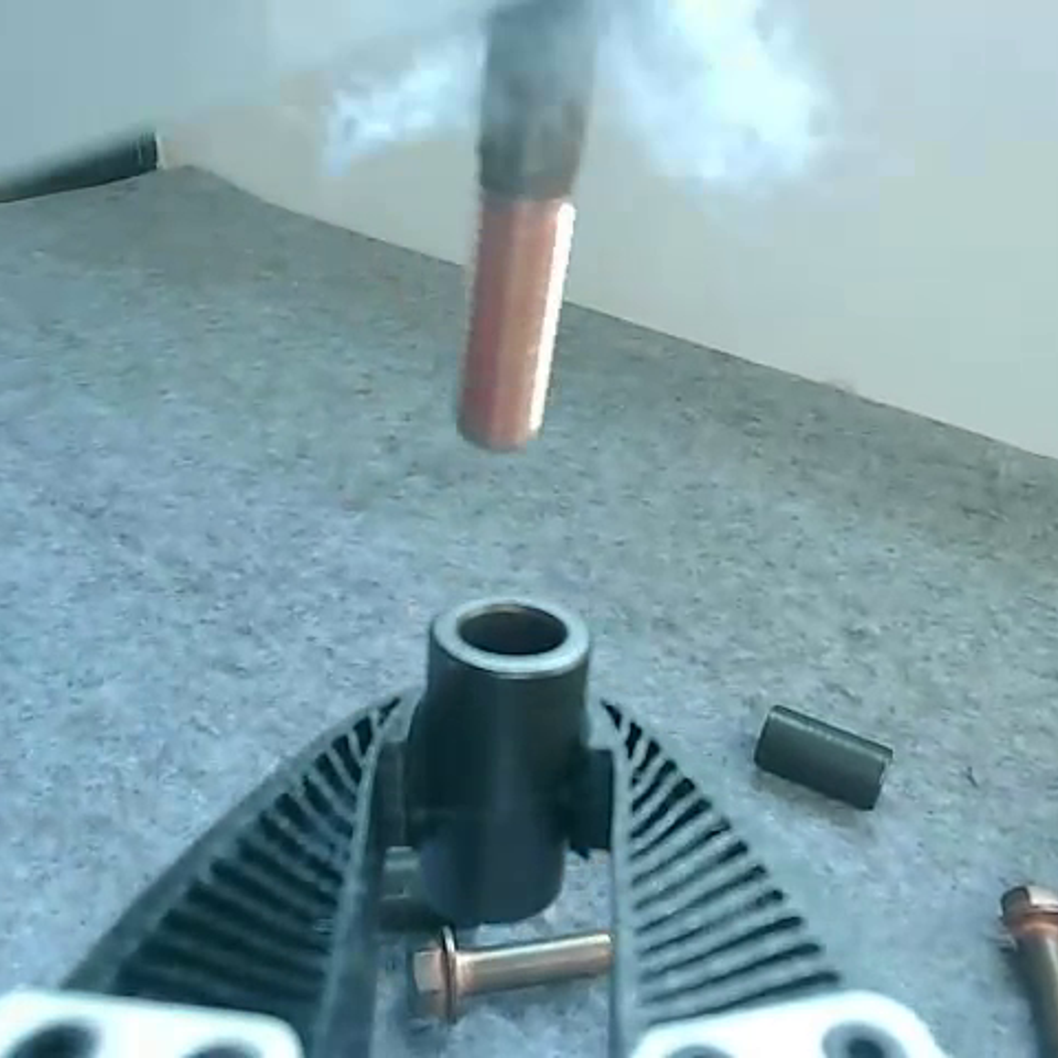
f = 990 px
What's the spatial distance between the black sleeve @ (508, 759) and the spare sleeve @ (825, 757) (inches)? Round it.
My estimate is 7 inches.

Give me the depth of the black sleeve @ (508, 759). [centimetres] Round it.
Around 12 centimetres.

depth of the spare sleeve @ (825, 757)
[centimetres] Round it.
About 27 centimetres.

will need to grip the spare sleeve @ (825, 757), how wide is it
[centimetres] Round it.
My estimate is 2 centimetres.

